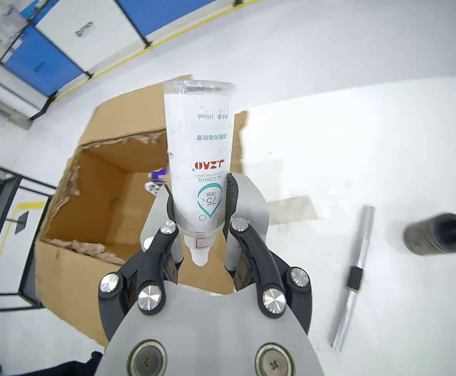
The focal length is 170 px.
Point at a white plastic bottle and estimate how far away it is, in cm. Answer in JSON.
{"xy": [198, 109], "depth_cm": 7.7}
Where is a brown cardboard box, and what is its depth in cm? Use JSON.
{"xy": [100, 205], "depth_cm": 44.9}
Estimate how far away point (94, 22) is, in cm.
227.3
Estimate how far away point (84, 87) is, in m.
2.953
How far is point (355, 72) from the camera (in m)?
1.091
